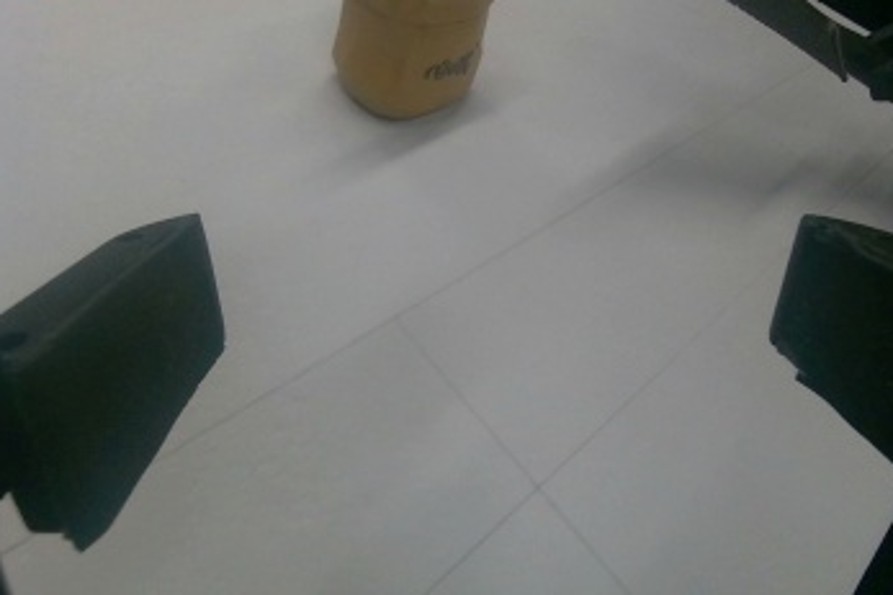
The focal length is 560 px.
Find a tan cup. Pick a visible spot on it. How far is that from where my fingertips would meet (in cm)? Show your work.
Where the fingertips would meet: pixel (485, 261), depth ≈ 10.8 cm
Tan cup: pixel (410, 37), depth ≈ 27.8 cm
Ahead = object depth - fingertip depth = 27.8 - 10.8 = 17.0 cm
Right of the fingertips ≈ -3.0 cm
Down from the fingertips ≈ -12.0 cm
Total distance = √(ahead² + right² + down²) = √(17.0² + (-3.0)² + (-12.0)²) = 21.0 cm
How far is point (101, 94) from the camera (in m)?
0.290
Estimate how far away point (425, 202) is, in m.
0.291
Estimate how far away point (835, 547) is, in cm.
22.8
